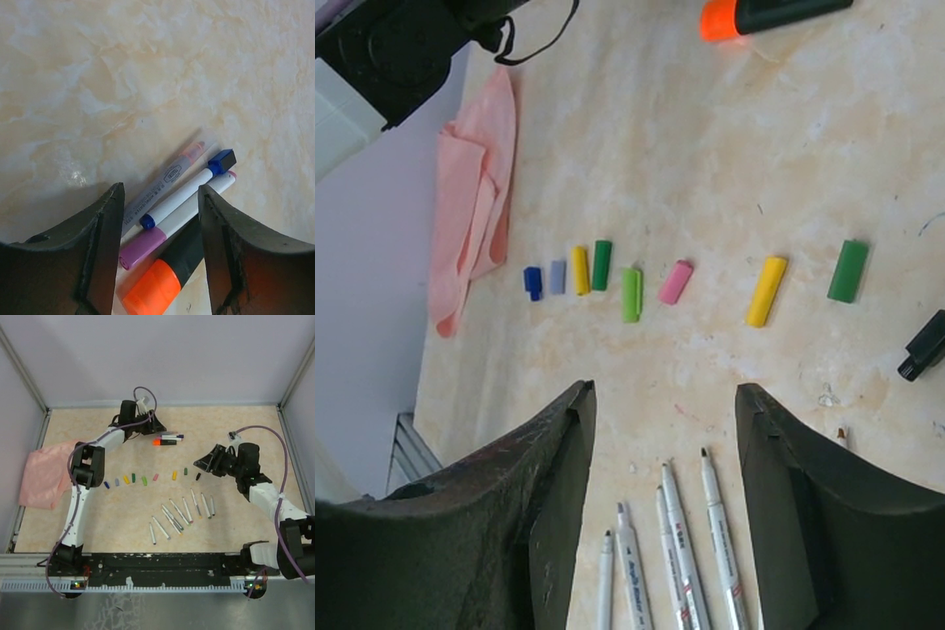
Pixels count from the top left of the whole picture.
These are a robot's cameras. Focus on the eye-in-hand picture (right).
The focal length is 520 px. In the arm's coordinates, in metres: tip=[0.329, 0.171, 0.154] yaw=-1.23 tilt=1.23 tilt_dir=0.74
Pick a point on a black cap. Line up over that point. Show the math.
Black cap: pixel (930, 344)
Going straight down, the gripper lands at: (886, 398)
Offset right in the picture: about 0.027 m
Offset up in the picture: about 0.022 m
Picture right, in the arm's axes = (cos(yaw), sin(yaw)) = (cos(-1.23), sin(-1.23)) = (0.334, -0.942)
Picture up, in the arm's axes = (-sin(yaw), cos(yaw)) = (0.942, 0.334)
Move = offset right * picture right + offset up * picture up = 0.027 * (0.334, -0.942) + 0.022 * (0.942, 0.334) = (0.030, -0.018) m
Target = tip + move = (0.329, 0.171) + (0.030, -0.018) = (0.359, 0.153) m
Length of the move = sqrt(0.030^2 + (-0.018)^2) = 0.035 m
Lined up before the move (within 0.02 m)? 0.035 >= 0.02, so no
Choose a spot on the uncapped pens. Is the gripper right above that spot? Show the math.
Uncapped pens: pixel (669, 552)
Going straight down, the gripper lands at: (886, 398)
Offset right in the picture: about -0.151 m
Offset up in the picture: about -0.097 m
Picture right, in the arm's axes = (cos(yaw), sin(yaw)) = (cos(-1.23), sin(-1.23)) = (0.334, -0.942)
Picture up, in the arm's axes = (-sin(yaw), cos(yaw)) = (0.942, 0.334)
Move = offset right * picture right + offset up * picture up = -0.151 * (0.334, -0.942) + (-0.097) * (0.942, 0.334) = (-0.142, 0.110) m
Target = tip + move = (0.329, 0.171) + (-0.142, 0.110) = (0.187, 0.281) m
Length of the move = sqrt((-0.142)^2 + 0.110^2) = 0.180 m
Lined up (within 0.02 m)? 0.180 >= 0.02, so no
